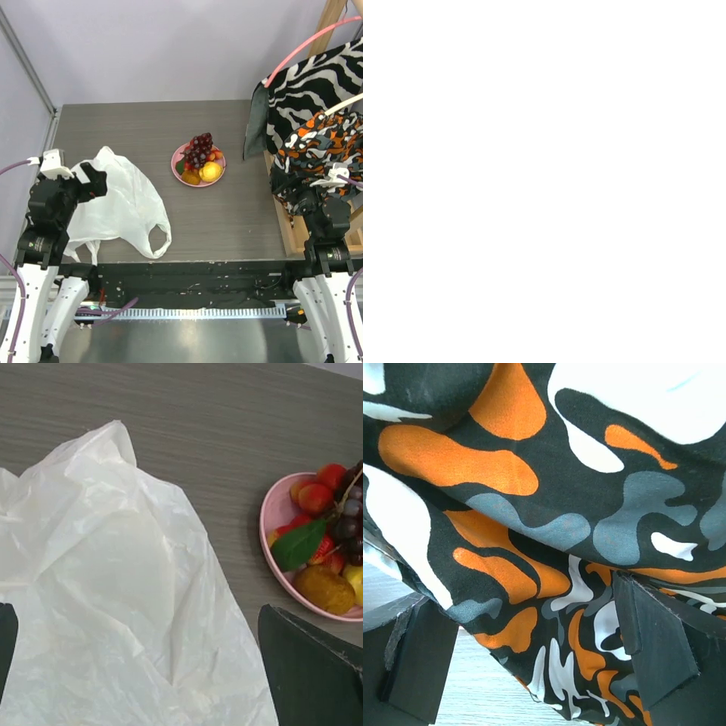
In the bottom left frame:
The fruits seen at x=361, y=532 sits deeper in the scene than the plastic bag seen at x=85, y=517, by 17.0 centimetres.
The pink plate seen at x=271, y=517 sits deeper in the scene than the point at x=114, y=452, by 24.8 centimetres.
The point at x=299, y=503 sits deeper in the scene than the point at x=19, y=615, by 21.1 centimetres.
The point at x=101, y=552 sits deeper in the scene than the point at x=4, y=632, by 17.0 centimetres.
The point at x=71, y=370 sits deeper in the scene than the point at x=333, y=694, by 43.7 centimetres.
